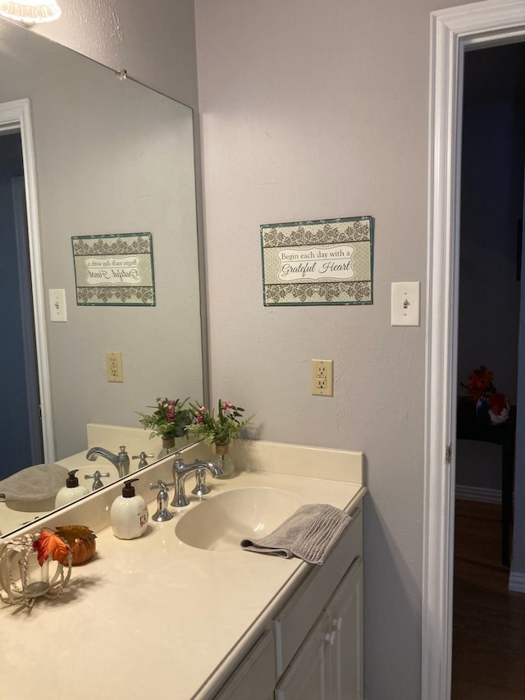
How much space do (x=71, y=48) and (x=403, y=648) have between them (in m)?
1.94

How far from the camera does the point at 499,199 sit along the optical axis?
12.4 ft

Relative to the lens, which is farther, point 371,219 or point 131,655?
point 371,219

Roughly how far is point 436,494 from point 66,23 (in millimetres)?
1596

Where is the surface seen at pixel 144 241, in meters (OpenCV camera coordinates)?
(-0.36, -0.33, 1.76)

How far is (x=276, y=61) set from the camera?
70.1 inches

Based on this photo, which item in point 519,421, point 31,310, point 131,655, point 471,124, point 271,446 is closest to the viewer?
point 131,655

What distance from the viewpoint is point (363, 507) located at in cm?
181

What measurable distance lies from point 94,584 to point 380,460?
92 cm

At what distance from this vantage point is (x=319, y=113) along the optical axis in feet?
5.71

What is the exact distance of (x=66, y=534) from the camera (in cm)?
129

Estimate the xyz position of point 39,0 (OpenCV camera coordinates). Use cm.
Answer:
(-49, -77, 128)

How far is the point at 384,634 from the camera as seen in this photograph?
1.83 metres

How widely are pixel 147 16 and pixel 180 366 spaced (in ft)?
3.44

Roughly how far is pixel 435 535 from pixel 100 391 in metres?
1.06

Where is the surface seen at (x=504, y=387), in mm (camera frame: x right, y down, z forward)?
(1621, 252, 3887)

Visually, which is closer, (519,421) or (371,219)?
(371,219)

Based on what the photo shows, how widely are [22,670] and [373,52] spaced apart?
1.69 metres

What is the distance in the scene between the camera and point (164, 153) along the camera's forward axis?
1.81 metres

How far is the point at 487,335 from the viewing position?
389 cm

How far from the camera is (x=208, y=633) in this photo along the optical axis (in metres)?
1.04

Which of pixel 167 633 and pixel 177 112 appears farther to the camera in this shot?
pixel 177 112

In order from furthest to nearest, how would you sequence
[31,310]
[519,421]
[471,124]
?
[471,124], [519,421], [31,310]
